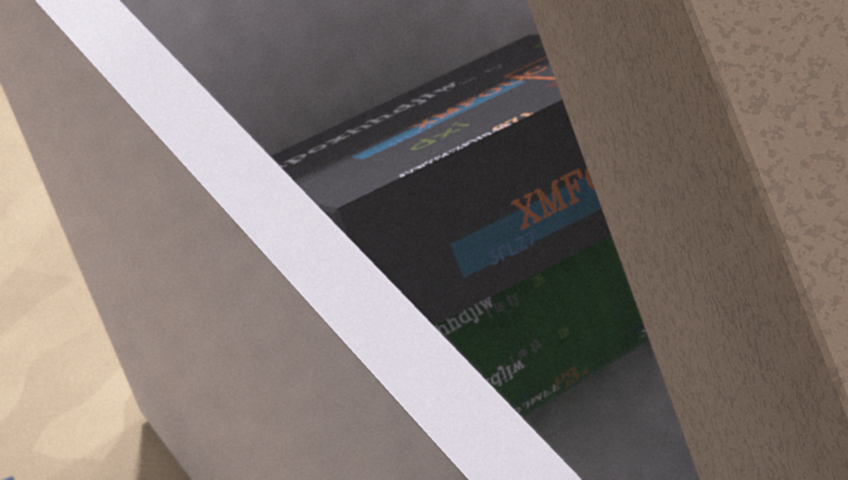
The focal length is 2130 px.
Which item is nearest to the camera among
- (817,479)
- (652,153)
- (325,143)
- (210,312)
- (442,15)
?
(817,479)

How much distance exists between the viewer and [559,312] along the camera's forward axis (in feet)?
1.569

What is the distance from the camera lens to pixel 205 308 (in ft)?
1.263

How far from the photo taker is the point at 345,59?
0.498m

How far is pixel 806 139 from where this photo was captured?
267mm

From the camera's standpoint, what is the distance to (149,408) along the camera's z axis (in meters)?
0.520

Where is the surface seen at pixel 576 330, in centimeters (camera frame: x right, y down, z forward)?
(3.4, 2.0, 48.1)

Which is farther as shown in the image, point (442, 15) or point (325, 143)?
point (442, 15)

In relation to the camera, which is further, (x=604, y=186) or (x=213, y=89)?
(x=213, y=89)

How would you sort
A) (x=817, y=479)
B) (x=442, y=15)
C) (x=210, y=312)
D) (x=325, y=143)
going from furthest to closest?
(x=442, y=15) > (x=325, y=143) > (x=210, y=312) > (x=817, y=479)

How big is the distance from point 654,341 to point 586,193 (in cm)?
6.7

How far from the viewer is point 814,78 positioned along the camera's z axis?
270 millimetres

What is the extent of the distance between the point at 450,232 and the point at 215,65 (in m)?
0.098

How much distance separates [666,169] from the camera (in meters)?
0.310

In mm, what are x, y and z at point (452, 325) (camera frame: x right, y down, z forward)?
(6, 19, 471)

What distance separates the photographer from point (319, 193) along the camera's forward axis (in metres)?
0.412

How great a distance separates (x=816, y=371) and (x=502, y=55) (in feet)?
0.745

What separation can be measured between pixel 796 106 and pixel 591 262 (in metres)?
0.213

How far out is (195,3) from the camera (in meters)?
0.466

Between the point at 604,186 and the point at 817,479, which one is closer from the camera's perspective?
the point at 817,479

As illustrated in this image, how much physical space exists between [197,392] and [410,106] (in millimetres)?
78

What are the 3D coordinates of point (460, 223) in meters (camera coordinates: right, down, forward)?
(0.007, -0.003, 0.404)

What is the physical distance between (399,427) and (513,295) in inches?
6.99
